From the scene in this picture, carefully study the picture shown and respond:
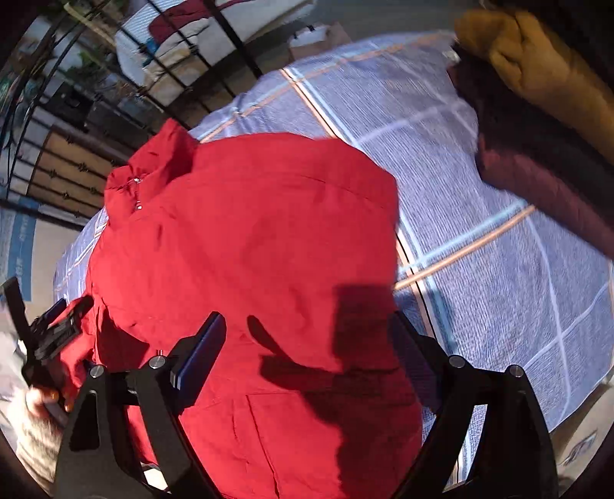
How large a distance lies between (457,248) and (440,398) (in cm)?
16.3

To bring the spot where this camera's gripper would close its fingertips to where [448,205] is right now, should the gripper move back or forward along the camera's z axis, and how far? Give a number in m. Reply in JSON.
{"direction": "forward", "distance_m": 0.061}

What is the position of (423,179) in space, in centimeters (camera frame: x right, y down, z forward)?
(11.4, -6.9, 20.1)

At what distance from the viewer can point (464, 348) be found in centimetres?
16.5

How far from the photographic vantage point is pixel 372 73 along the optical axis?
23.9 centimetres

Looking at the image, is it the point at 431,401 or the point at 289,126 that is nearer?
the point at 431,401

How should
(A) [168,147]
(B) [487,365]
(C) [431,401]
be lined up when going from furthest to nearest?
1. (A) [168,147]
2. (B) [487,365]
3. (C) [431,401]

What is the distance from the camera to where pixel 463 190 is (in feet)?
0.610

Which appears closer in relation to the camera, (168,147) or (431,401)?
(431,401)

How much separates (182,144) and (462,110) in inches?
13.72

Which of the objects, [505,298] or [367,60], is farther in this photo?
[367,60]

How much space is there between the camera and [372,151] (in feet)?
0.730

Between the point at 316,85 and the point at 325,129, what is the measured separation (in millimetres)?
92

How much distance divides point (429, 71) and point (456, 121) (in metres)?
0.095

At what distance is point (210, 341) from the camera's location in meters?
0.095

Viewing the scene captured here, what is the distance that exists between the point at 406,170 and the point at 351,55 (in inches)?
8.58

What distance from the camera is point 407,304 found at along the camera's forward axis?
191 mm

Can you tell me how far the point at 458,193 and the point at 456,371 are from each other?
18.4 centimetres

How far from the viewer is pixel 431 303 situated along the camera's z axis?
0.604 feet

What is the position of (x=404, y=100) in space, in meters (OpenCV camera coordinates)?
(0.116, -0.176, 0.219)

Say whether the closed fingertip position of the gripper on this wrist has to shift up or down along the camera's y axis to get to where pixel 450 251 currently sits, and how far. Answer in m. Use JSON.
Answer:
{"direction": "up", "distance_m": 0.035}

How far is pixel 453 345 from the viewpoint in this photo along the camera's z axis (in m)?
0.169

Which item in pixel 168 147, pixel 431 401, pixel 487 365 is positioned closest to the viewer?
pixel 431 401

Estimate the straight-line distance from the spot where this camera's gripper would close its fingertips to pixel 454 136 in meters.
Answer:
0.235

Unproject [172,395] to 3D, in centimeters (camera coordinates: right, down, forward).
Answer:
(-4.6, 5.1, 6.1)

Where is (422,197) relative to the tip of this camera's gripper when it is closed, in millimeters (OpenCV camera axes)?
(109, -86, 70)

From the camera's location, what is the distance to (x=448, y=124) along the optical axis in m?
0.199
